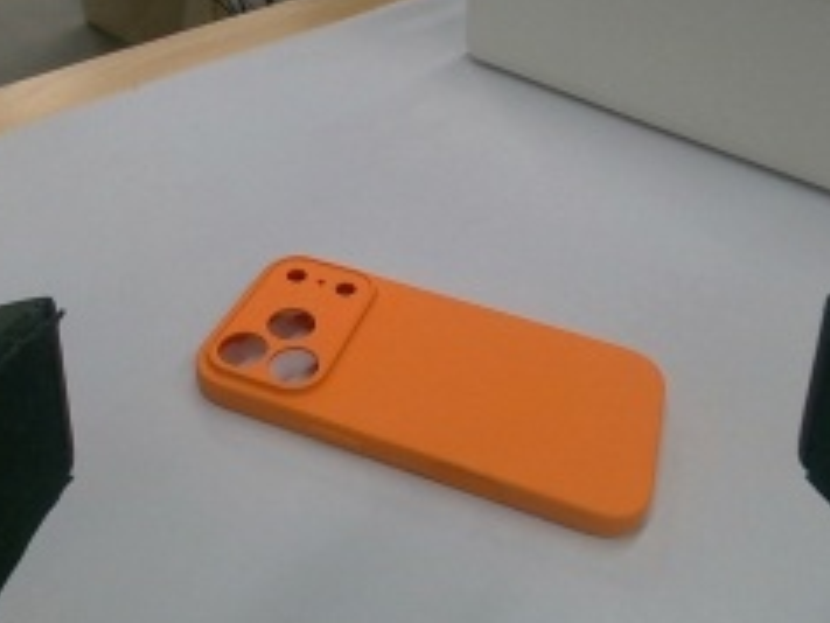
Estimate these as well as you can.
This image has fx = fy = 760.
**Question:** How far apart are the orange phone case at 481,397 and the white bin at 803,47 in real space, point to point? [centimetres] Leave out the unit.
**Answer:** 24.2

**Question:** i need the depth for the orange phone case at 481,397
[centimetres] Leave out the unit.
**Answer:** 25.0

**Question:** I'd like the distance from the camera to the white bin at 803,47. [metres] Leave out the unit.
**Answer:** 0.348

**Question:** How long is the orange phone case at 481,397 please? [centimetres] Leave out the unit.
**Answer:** 14.9

